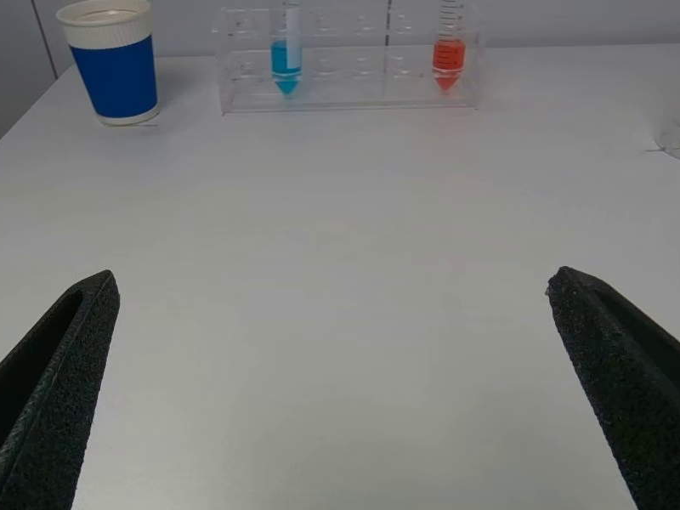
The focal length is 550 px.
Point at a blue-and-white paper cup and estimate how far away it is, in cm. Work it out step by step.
Position in the image: (122, 65)
Edge pixels: (76, 64), (153, 59)
Span in pixels = sqrt((153 - 76)^2 + (64 - 59)^2) = 77 px
Real span ≈ 6.4 cm
Distance = focal length * real span / span in pixels = 550 * 6.4 / 77 = 45.7 cm
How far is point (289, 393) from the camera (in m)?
0.27
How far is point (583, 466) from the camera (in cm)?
23.2
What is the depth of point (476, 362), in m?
0.28
